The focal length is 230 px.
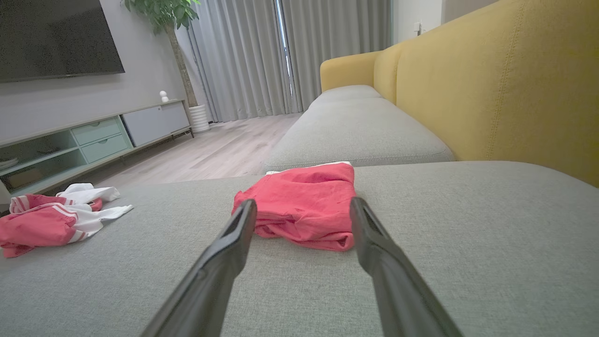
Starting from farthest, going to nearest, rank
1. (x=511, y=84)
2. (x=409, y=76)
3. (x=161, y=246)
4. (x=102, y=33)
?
(x=102, y=33) → (x=409, y=76) → (x=511, y=84) → (x=161, y=246)

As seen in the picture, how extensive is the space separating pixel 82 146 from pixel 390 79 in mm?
2366

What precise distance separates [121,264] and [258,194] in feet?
0.642

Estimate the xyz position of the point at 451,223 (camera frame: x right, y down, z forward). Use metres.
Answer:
(0.181, 0.043, 0.272)

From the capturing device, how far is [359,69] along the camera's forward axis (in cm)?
249.7

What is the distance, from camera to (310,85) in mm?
3489

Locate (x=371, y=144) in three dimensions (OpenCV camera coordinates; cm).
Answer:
(20.5, -12.3, 65.8)

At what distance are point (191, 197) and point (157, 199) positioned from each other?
3.13 inches

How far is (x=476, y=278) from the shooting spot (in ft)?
0.675

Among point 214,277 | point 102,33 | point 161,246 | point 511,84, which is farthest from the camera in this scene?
point 102,33

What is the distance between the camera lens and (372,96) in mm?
1552

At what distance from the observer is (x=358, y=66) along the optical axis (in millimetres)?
2488

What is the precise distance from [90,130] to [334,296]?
241.8cm

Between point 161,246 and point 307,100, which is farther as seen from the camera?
point 307,100

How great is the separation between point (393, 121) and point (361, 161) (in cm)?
31.9

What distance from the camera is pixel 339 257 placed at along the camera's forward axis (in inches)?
9.70

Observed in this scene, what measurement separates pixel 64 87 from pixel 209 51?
2.122 metres

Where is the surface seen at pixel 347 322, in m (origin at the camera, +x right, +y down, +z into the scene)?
(0.040, 0.112, 0.190)

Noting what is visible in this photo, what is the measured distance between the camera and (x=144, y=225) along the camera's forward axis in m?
0.366

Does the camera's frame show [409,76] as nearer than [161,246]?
No

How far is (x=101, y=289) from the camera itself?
0.848 feet

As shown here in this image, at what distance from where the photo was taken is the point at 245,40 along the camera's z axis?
336.8 cm

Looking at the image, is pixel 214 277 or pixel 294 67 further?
pixel 294 67
